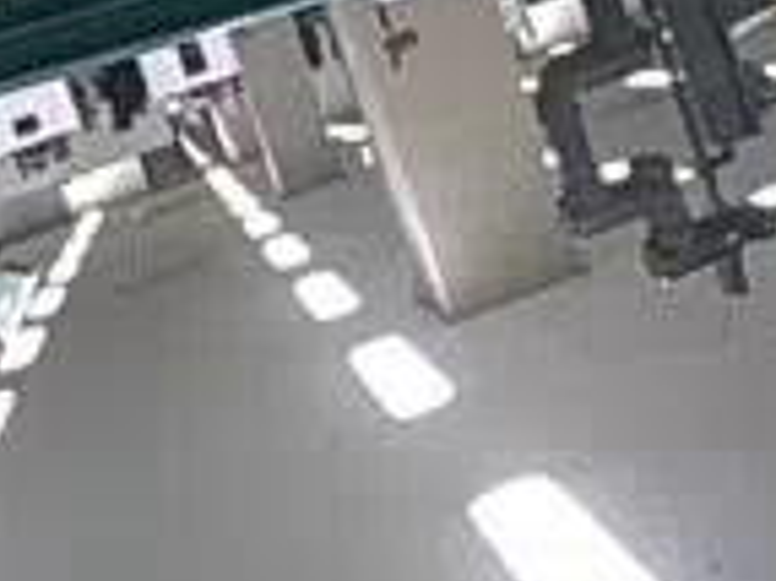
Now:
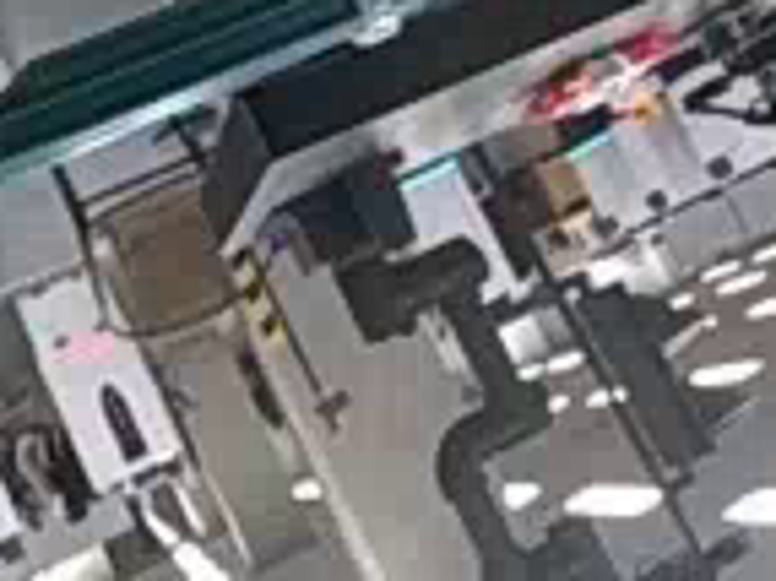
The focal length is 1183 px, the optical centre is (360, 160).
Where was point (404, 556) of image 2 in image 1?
[439, 196]
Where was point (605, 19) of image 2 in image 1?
out of view
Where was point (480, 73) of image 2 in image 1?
out of view
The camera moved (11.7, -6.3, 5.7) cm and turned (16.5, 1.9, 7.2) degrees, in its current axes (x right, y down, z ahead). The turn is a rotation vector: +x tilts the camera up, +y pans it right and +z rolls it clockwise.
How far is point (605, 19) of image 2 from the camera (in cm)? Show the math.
Same point in image 1: out of view, so can't triangulate
Estimated depth ≈ 156.5 cm
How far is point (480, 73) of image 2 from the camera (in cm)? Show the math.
Same point in image 1: out of view, so can't triangulate
Estimated depth ≈ 150.7 cm
